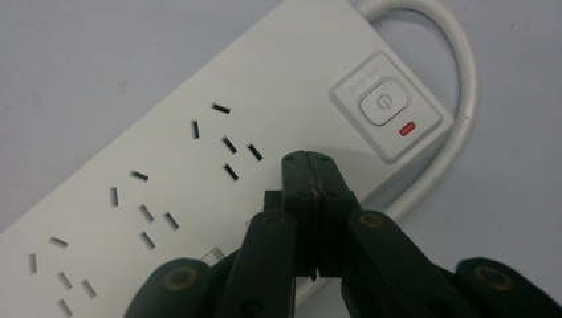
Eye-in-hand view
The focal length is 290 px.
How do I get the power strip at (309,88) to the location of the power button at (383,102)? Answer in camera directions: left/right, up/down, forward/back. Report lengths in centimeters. 2.9 right, 0.7 down, 0.5 back
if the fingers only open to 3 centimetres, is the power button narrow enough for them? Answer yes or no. yes
